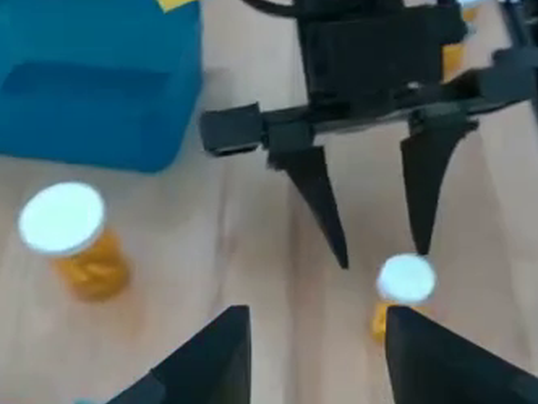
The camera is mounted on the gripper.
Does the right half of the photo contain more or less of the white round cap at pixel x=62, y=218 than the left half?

less

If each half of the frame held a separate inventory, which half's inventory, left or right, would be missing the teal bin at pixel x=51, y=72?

right

